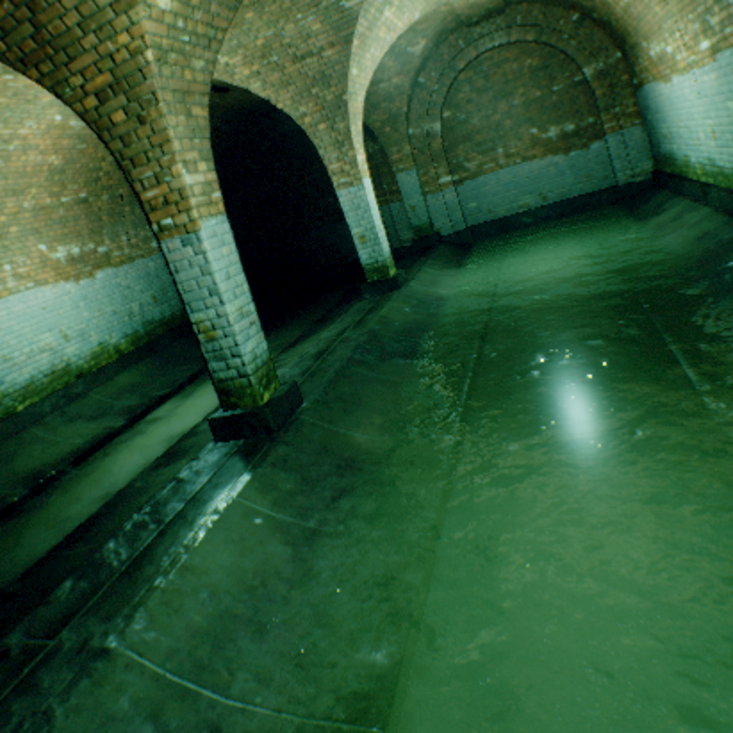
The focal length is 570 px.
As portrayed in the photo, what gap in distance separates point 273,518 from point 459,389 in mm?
2390

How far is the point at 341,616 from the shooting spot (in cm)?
314

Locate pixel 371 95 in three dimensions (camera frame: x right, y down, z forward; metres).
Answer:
(0.11, -6.00, 11.98)

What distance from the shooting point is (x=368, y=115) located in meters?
12.4

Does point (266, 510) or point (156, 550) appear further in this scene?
point (266, 510)

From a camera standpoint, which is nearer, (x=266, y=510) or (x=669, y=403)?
(x=266, y=510)

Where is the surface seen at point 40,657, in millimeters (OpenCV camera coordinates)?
(-1640, 1432, 2885)

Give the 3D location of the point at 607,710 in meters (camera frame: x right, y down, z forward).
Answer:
(0.89, 1.27, 2.52)

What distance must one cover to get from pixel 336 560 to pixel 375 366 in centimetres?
304

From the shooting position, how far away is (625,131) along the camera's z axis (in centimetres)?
1189

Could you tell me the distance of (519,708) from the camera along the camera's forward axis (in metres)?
2.62

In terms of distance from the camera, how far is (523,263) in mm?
10794

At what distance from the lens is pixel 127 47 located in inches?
146

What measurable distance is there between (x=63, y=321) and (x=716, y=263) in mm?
9064

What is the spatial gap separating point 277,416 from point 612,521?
8.32 ft

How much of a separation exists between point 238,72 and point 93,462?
230 inches

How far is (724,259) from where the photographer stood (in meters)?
6.49

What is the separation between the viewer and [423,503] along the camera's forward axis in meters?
3.94

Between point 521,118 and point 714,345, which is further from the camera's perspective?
point 521,118

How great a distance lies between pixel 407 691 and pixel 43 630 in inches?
75.6

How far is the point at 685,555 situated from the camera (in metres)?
3.16

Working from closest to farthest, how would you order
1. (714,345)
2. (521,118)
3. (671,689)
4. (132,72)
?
(671,689) → (132,72) → (714,345) → (521,118)

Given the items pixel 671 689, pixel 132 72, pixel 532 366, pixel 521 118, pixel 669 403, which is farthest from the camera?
pixel 521 118
